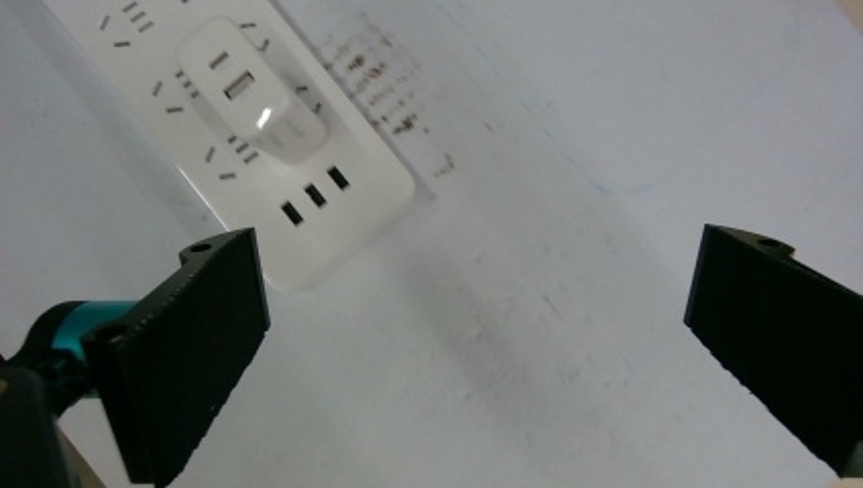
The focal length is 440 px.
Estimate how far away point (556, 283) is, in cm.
24.7
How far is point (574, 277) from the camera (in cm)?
24.8
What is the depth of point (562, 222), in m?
0.25
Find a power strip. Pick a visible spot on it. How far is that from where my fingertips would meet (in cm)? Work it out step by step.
Where the fingertips would meet: at (465, 269), depth ≈ 11.2 cm
Power strip: at (318, 194), depth ≈ 21.3 cm
Ahead = object depth − fingertip depth = 21.3 − 11.2 = 10.1 cm
Right of the fingertips ≈ -6.3 cm
Down from the fingertips ≈ -3.0 cm
Total distance = √(ahead² + right² + down²) = √(10.1² + (-6.3)² + (-3.0)²) = 12.3 cm
